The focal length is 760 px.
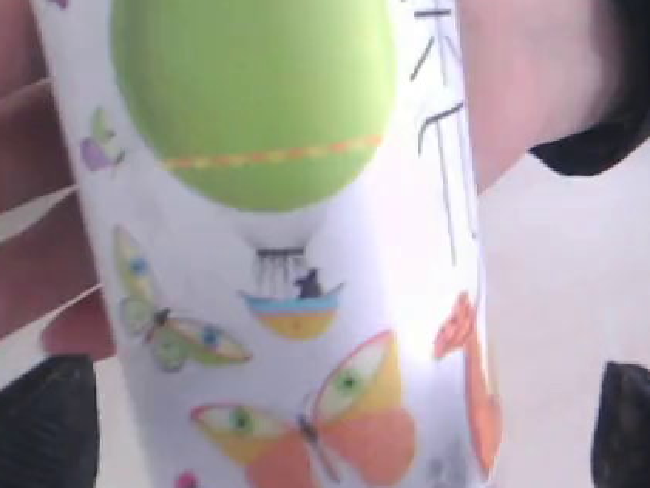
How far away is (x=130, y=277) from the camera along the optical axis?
0.100 meters

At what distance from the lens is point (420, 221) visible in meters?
0.096

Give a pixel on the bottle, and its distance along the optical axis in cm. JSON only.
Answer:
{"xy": [275, 261], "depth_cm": 9.3}

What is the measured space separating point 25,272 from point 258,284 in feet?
0.210

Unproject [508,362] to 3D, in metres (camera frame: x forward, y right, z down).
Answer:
(0.312, 0.075, 0.048)

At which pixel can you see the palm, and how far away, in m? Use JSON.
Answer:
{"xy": [521, 45], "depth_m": 0.152}

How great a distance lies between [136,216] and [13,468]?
33mm

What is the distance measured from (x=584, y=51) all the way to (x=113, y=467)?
0.601 ft

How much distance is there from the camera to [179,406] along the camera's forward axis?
0.104 metres

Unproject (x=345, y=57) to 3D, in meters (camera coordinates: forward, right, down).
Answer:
(0.087, 0.002, -0.022)

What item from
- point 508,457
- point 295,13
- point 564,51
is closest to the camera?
point 295,13

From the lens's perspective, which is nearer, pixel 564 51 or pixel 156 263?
pixel 156 263

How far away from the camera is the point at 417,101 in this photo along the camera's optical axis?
0.093 metres

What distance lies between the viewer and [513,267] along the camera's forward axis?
30.7 cm

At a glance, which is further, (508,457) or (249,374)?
(508,457)

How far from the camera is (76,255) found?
0.143 m

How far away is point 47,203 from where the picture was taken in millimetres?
222

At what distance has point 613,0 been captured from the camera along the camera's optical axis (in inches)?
6.84
